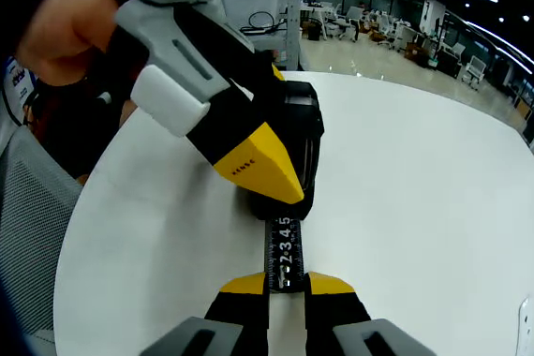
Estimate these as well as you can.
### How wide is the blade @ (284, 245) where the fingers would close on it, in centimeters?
Approx. 2.0 cm

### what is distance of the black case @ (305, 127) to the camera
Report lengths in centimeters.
Approx. 11.0 cm

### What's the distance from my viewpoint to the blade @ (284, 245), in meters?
Approx. 0.126 m

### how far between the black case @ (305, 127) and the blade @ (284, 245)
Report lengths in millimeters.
Approx. 76 mm

